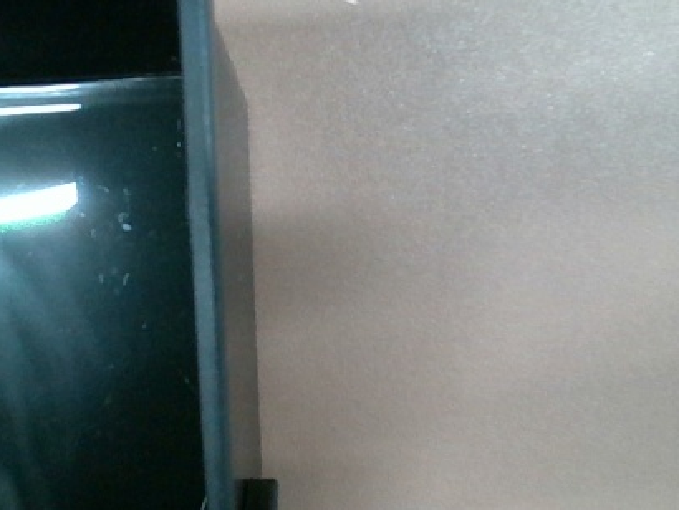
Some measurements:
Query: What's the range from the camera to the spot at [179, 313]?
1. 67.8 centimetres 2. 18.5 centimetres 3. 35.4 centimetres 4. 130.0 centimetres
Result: 2.
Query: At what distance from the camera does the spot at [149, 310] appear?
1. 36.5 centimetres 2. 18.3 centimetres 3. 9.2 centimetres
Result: 2.
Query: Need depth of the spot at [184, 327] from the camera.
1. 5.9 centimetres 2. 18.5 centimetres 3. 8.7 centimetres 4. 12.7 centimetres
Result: 2.
